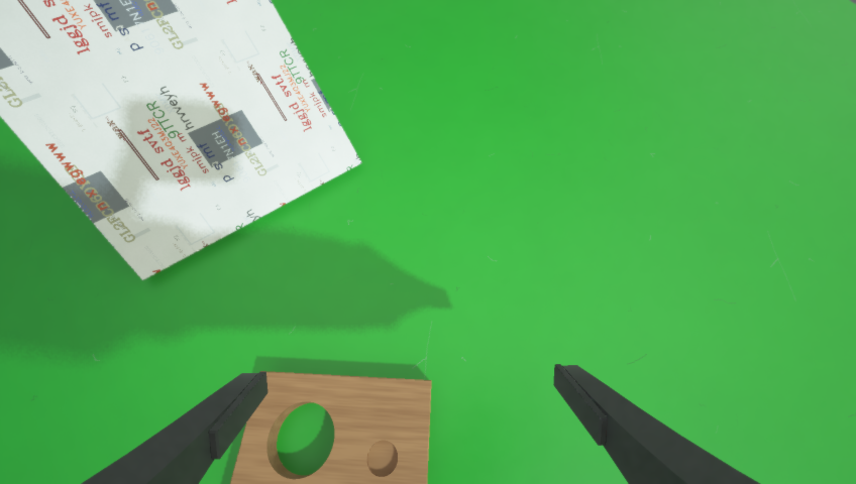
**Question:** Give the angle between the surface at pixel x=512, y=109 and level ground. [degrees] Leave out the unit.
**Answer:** 0

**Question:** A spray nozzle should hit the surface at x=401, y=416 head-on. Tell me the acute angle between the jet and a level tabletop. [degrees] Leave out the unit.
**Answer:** 90

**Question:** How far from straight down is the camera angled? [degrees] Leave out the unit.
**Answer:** 28

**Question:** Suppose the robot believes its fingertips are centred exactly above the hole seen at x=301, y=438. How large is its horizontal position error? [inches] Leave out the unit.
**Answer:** 2

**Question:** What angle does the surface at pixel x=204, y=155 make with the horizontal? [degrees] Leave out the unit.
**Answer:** 40

